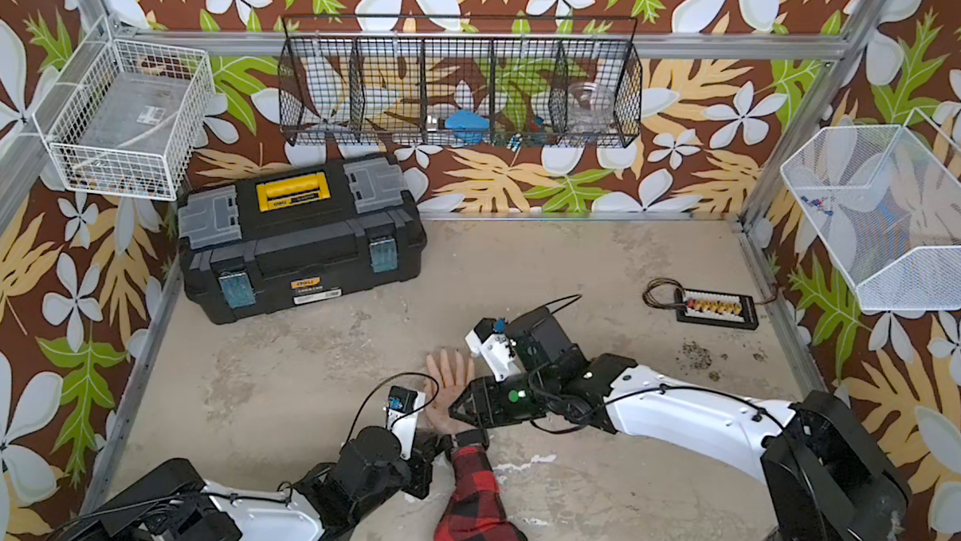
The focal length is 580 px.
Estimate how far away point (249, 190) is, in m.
1.024
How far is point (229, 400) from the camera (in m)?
0.969
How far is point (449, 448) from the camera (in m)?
0.859
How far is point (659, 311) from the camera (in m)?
1.080
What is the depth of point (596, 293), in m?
1.113
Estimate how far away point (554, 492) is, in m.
0.876
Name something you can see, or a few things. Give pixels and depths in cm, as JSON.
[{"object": "black toolbox", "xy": [276, 237], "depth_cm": 96.6}, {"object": "small black electronic board", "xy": [704, 306], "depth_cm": 106.7}]
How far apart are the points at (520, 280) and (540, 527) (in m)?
0.448
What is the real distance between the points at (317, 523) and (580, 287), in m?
0.677
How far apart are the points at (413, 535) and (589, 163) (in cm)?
76.1
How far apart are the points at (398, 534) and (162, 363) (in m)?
0.512
